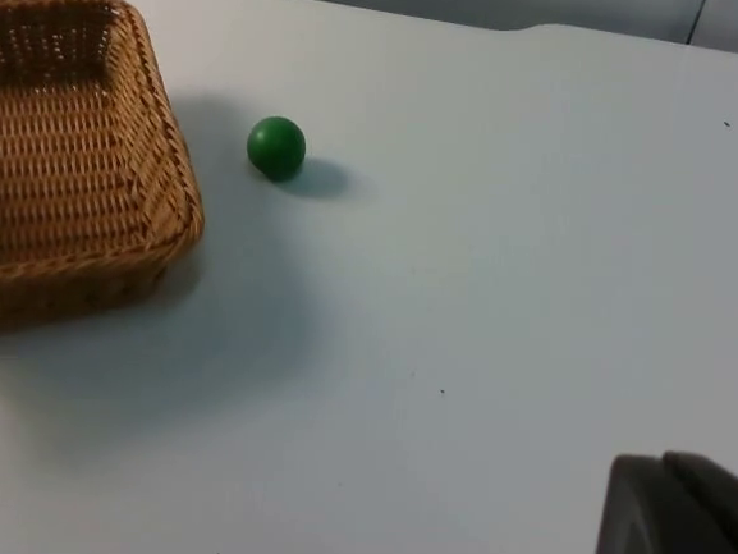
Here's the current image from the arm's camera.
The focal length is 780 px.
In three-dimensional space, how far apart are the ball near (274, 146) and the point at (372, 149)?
8.9 cm
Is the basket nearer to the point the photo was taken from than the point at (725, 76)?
yes
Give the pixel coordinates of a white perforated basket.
white perforated basket not visible
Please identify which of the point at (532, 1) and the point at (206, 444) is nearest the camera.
the point at (206, 444)
